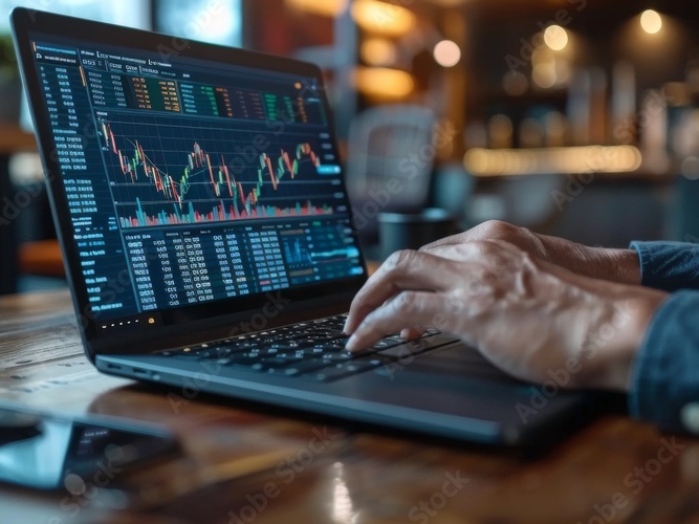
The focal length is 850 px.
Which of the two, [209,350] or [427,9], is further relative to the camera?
[427,9]

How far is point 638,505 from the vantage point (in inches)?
13.3

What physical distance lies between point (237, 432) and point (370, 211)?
2.48m

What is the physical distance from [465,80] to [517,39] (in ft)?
1.49

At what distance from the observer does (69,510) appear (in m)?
0.32

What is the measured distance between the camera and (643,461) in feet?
1.30

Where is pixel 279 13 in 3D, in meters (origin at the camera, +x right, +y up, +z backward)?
(-0.42, 1.50, -5.09)

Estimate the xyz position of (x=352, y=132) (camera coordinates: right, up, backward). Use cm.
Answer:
(2, 84, -551)

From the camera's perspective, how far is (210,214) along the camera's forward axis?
0.72 m

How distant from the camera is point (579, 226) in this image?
5.27 metres

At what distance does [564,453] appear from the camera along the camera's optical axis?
41 centimetres

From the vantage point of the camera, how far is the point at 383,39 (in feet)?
19.4

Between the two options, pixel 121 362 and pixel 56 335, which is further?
pixel 56 335

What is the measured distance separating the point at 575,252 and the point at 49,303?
25.2 inches

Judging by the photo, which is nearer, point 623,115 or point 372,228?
point 372,228

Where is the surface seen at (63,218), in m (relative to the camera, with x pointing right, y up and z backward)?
(-0.20, 0.03, -0.59)

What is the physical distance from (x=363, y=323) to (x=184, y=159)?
0.84 ft

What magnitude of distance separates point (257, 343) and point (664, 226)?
4.53 m

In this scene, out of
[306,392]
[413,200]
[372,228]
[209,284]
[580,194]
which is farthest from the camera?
[580,194]

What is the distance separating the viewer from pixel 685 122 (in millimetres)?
5274

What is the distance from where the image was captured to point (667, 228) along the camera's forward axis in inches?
182

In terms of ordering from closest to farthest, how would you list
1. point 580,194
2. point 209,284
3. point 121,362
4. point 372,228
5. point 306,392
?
point 306,392 → point 121,362 → point 209,284 → point 372,228 → point 580,194

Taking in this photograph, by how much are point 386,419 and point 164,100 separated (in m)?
0.41
